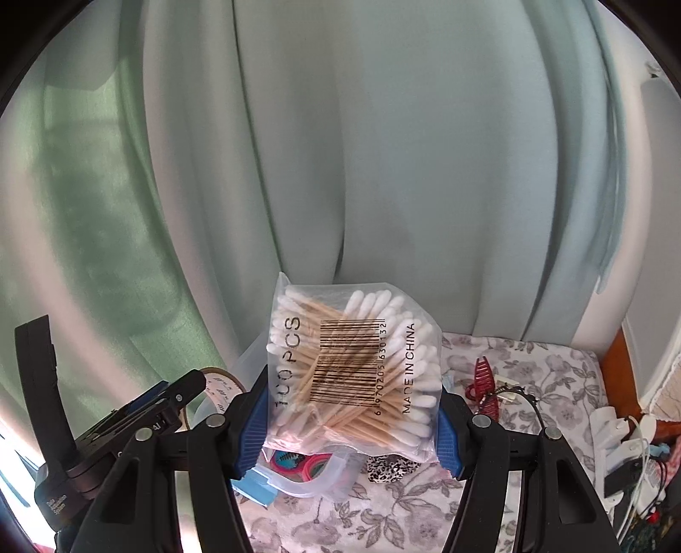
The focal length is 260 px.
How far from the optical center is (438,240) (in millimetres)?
387

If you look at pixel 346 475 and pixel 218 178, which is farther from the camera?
pixel 218 178

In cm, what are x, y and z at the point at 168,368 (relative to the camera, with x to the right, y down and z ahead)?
(-33.1, 12.8, 39.0)

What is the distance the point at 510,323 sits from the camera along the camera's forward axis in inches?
16.70

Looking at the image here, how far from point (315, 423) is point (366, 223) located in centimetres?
35.9

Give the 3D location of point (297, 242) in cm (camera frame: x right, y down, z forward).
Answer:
(-9.0, -10.4, 46.3)

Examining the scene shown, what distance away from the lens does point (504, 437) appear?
2.56 inches

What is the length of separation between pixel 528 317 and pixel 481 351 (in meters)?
0.122

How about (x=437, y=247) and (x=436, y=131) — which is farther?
(x=437, y=247)

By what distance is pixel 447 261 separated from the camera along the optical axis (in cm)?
41.0

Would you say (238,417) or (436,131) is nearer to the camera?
(238,417)

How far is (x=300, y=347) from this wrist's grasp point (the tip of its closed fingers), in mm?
36

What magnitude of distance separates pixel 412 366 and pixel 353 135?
1.101ft

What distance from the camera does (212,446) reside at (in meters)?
0.066

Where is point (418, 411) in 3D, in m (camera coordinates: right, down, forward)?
(0.027, 0.043, 0.090)

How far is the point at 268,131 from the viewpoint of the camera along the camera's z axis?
34.0 centimetres

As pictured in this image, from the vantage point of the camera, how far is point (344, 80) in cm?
26.2

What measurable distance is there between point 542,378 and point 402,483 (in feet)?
1.044

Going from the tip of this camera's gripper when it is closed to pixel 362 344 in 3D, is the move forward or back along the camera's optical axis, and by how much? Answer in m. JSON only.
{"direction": "back", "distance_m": 0.030}

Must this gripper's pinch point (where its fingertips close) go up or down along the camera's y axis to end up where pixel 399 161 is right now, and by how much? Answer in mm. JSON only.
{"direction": "up", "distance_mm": 227}

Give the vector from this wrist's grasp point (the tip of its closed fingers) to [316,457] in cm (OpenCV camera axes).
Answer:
(-4.7, 20.6, 21.7)

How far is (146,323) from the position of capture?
342 mm

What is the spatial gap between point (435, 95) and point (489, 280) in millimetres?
297

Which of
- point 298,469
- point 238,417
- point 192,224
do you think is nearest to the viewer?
point 238,417

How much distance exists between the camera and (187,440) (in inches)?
2.57

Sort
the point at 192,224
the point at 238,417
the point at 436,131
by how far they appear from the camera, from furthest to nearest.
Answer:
the point at 192,224, the point at 436,131, the point at 238,417

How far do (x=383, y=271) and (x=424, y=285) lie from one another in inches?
3.09
